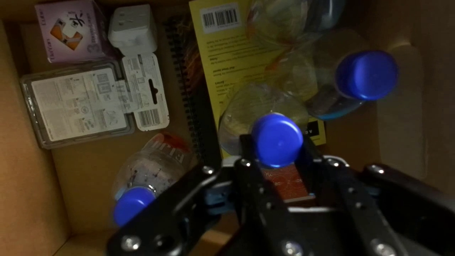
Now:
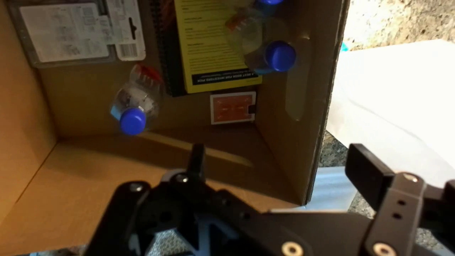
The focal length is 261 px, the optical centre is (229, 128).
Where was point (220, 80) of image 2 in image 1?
hidden
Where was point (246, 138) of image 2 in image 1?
hidden
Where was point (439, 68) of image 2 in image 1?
out of view
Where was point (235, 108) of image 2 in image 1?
[291, 182]
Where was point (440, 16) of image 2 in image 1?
out of view
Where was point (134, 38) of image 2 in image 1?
[155, 102]
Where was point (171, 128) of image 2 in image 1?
hidden
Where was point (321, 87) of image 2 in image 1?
out of view
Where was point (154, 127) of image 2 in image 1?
hidden
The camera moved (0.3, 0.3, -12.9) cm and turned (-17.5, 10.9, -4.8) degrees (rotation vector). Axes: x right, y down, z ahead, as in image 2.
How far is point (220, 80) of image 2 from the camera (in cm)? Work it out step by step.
Match in image 1: hidden, so can't triangulate
Depth ~ 46.7 cm
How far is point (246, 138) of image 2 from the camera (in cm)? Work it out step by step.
Match in image 1: hidden, so can't triangulate
Depth ~ 48.9 cm
